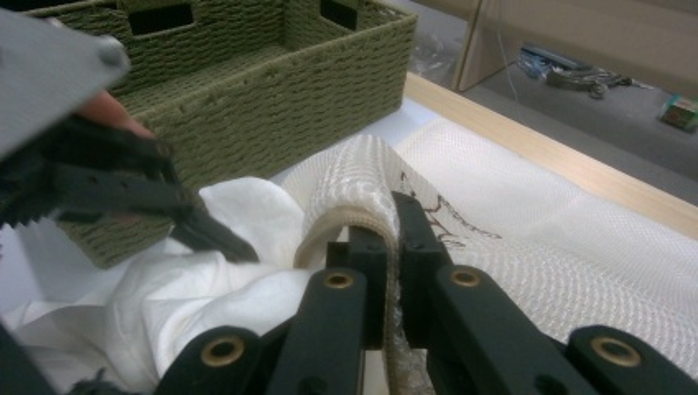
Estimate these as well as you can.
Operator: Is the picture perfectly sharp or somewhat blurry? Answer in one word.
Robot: Blurry
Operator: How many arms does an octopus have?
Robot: Eight arms
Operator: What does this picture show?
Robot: Black gripper jaws hold the edge of a white mesh fabric on a table, with more white cloth, a second gripper and a green woven basket nearby.
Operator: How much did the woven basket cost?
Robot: The photo doesn't show what the basket cost, so I can't tell.
Operator: Which lies at the greater depth: the spot at <524, 58> or the green woven basket at <272, 91>? Return JSON.
Robot: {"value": "spot at <524, 58>"}
Operator: I need the depth offset of the spot at <180, 79> relative to the crumpled white garment at <206, 288>, please. (in cm) Return JSON.
Robot: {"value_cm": 33.1}
